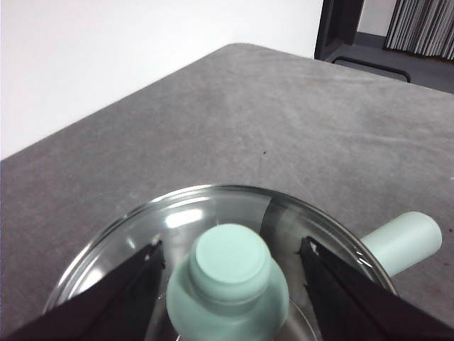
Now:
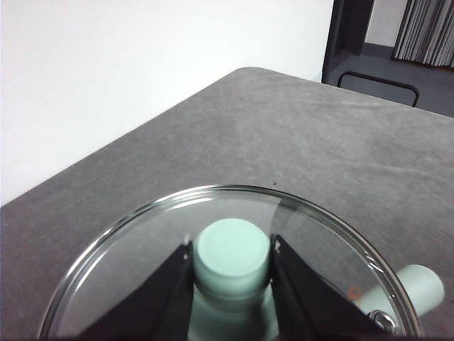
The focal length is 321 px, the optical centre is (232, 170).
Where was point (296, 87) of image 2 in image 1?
[287, 62]
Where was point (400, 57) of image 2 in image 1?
[391, 46]
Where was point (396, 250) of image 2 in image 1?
[388, 215]
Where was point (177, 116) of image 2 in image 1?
[164, 88]
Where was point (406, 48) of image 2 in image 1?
[398, 39]
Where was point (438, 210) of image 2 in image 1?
[431, 178]
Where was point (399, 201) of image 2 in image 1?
[391, 169]
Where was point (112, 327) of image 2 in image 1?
on the gripper
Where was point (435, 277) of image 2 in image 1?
[432, 222]
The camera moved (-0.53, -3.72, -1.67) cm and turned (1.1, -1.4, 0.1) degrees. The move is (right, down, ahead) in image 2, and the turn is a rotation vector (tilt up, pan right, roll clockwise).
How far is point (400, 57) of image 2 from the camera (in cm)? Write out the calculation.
Same point in image 1: (391, 46)
Lens distortion: small
Corrected for the turn = (391, 46) rotated by (-1.1, 1.4, -0.1) degrees = (399, 51)
Disparity in y = 51 - 57 = -6 px, too small to triangulate
Estimated depth ≈ 287.3 cm
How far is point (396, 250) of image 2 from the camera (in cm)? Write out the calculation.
Same point in image 1: (388, 215)
Lens distortion: small
Corrected for the turn = (388, 215) rotated by (-1.1, 1.4, -0.1) degrees = (398, 222)
Disparity in y = 222 - 250 = -28 px
Pixels from centre = 222 - 170 = 52 px
Depth = (focal length × move down - pixels from centre × move ahead) / disparity = (321 × (-3.72) - 52 × (-1.67)) / (-28) = (-1194.12 - (-86.84)) / (-28) = -1107.28 / (-28) = 39.5 cm
